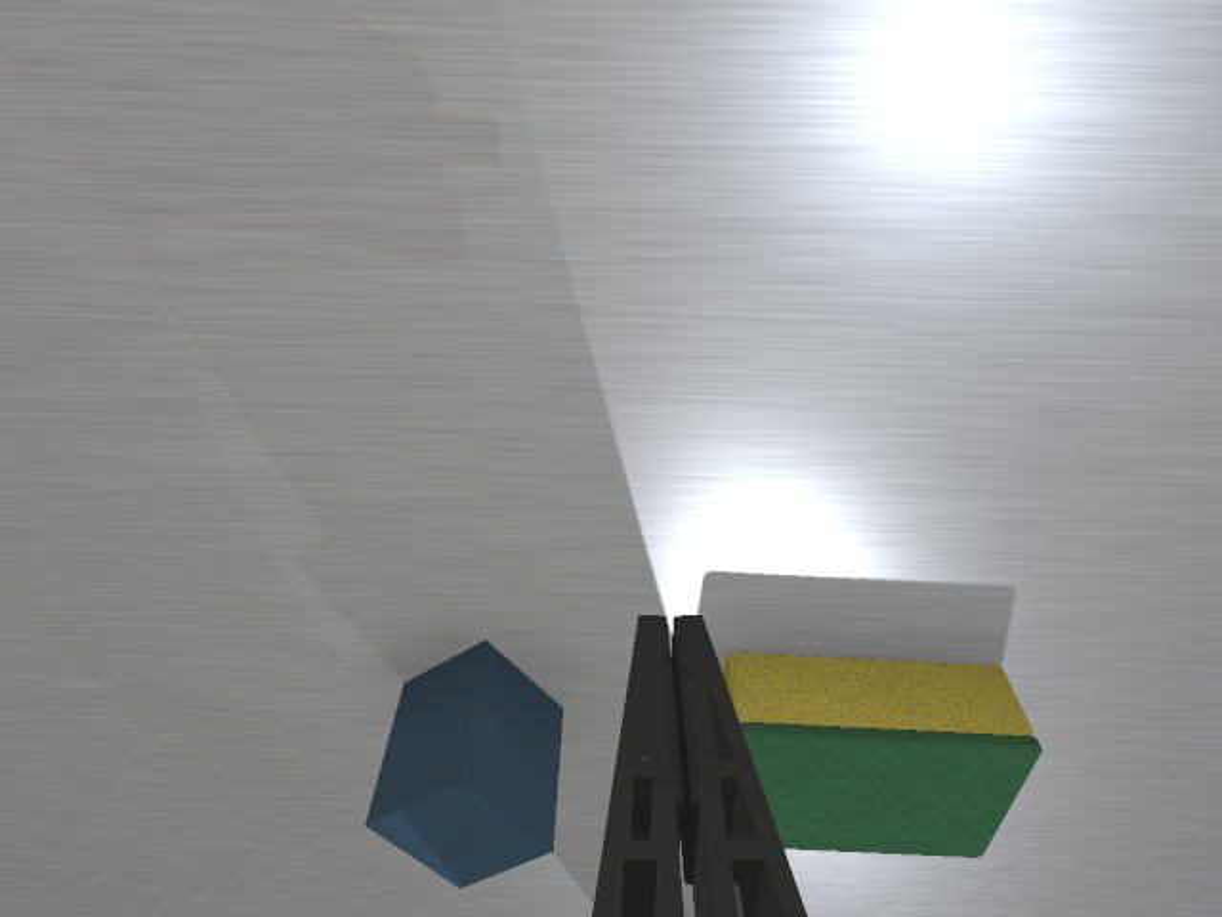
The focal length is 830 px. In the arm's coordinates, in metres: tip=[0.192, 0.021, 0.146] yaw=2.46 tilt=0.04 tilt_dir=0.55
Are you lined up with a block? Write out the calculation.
Block: at (470, 768)
Where the gripper would land: (646, 301)
Offset right in the picture ≈ -0.057 m
Offset up in the picture ≈ -0.147 m
Picture right, in the arm's axes = (cos(yaw), sin(yaw)) = (cos(2.46), sin(2.46)) = (-0.777, 0.630)
Picture up, in the arm's axes = (-sin(yaw), cos(yaw)) = (-0.630, -0.777)
Move = offset right × picture right + offset up × picture up = -0.057 × (-0.777, 0.630) + (-0.147) × (-0.630, -0.777) = (0.137, 0.078) m
New position = tip + move = (0.192, 0.021) + (0.137, 0.078) = (0.329, 0.099) m
Length of the move = √(0.137² + 0.078²) = 0.158 m
Lined up (within 0.02 m)? 0.158 ≥ 0.02, so no
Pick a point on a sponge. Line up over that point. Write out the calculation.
Sponge: at (883, 751)
Where the gripper would land: (646, 301)
Offset right in the picture ≈ 0.089 m
Offset up in the picture ≈ -0.158 m
Picture right, in the arm's axes = (cos(yaw), sin(yaw)) = (cos(2.46), sin(2.46)) = (-0.777, 0.630)
Picture up, in the arm's axes = (-sin(yaw), cos(yaw)) = (-0.630, -0.777)
Move = offset right × picture right + offset up × picture up = 0.089 × (-0.777, 0.630) + (-0.158) × (-0.630, -0.777) = (0.030, 0.179) m
New position = tip + move = (0.192, 0.021) + (0.030, 0.179) = (0.222, 0.200) m
Length of the move = √(0.030² + 0.179²) = 0.181 m
Lined up before the move (within 0.02 m)? 0.181 ≥ 0.02, so no
